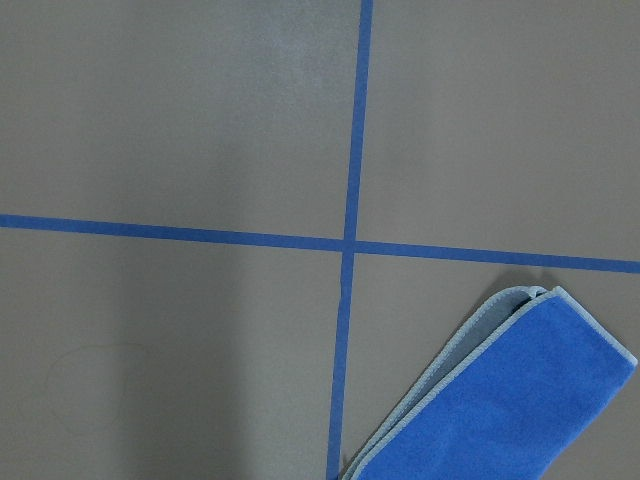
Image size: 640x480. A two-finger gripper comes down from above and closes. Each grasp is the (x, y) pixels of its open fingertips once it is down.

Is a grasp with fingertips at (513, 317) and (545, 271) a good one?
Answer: Yes

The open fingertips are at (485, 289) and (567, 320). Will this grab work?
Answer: No

